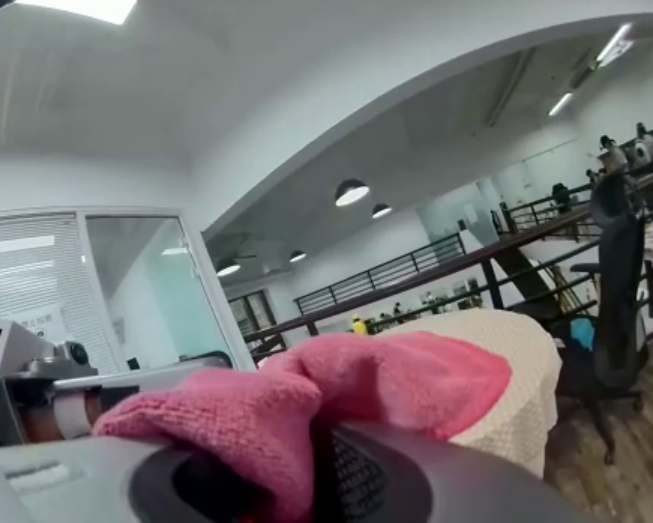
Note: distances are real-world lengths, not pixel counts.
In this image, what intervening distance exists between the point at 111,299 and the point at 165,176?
5.277ft

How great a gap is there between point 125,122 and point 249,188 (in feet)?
6.380

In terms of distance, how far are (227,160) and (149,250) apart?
1.317 m

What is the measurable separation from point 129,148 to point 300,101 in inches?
78.47

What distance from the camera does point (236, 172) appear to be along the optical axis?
2.265 metres

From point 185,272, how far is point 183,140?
1910 millimetres

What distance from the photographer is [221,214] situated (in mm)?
2352

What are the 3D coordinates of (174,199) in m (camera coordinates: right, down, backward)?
(-1.723, -0.778, -2.264)

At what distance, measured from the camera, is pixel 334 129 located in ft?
6.187

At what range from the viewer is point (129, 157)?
1902mm

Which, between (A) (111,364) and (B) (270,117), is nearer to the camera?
(A) (111,364)

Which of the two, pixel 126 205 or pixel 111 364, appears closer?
pixel 111 364

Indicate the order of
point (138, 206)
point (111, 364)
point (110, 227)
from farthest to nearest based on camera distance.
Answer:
point (138, 206)
point (110, 227)
point (111, 364)

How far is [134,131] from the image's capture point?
2035 mm

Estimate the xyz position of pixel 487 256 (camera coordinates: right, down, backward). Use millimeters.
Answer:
(1141, -61, -1498)

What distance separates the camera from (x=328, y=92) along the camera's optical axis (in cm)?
186.2

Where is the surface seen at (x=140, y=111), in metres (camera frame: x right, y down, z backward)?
(-2.201, -1.980, -2.037)

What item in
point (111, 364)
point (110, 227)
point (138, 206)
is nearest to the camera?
point (111, 364)

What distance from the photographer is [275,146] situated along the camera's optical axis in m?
2.074

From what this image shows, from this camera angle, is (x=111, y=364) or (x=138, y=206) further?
(x=138, y=206)

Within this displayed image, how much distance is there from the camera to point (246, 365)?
2.220 metres

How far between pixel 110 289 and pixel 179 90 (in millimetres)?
2472

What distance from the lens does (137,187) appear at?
1889mm
